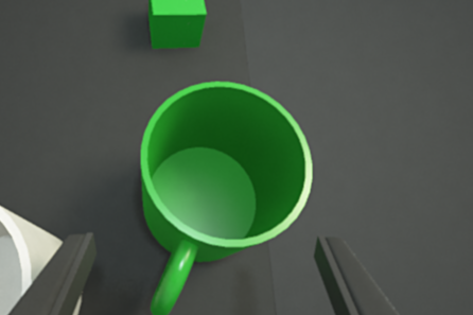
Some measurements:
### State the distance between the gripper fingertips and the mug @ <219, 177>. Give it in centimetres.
14.0 centimetres

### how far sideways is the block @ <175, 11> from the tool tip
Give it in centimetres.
2.5 centimetres left

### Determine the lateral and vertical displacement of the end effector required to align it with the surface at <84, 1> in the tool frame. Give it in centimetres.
11.8 centimetres left, 6.3 centimetres up

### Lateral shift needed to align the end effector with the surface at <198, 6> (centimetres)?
0.6 centimetres left

